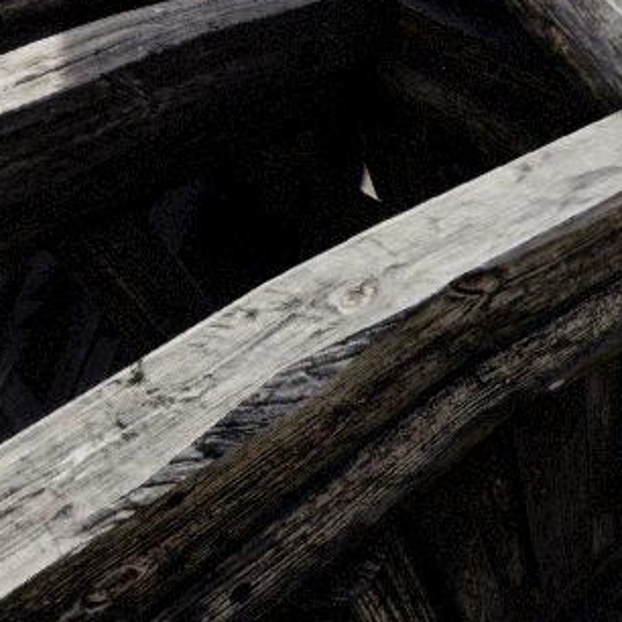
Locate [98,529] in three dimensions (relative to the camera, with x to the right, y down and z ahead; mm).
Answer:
(-450, 481, 1626)

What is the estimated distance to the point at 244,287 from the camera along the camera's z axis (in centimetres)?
978

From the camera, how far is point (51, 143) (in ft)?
11.0

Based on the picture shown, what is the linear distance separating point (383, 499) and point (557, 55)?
1916mm

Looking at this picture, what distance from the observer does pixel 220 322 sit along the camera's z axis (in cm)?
194

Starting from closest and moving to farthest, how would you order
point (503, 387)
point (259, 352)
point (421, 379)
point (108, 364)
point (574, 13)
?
point (259, 352) → point (421, 379) → point (503, 387) → point (574, 13) → point (108, 364)

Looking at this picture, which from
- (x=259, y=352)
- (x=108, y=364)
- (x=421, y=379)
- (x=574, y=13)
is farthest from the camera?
(x=108, y=364)

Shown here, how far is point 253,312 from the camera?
1933mm

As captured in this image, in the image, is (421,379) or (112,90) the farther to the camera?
(112,90)

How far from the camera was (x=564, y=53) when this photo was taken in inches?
99.3

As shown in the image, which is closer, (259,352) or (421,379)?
(259,352)

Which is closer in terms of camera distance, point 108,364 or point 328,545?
point 328,545

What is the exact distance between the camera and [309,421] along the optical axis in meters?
1.82

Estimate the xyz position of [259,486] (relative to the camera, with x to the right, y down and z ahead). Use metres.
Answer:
(-0.12, 0.46, 1.84)

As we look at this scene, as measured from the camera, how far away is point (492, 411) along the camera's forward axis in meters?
2.18

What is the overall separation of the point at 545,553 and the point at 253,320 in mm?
2343

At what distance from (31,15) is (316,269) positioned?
4028 millimetres

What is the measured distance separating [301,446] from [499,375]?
73 cm

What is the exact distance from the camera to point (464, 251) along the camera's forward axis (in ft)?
6.33

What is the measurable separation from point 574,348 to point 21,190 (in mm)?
2666

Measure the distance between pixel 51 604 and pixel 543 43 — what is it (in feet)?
8.37

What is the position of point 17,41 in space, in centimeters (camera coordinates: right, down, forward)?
(-377, -362, 939)

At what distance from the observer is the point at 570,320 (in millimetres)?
2219
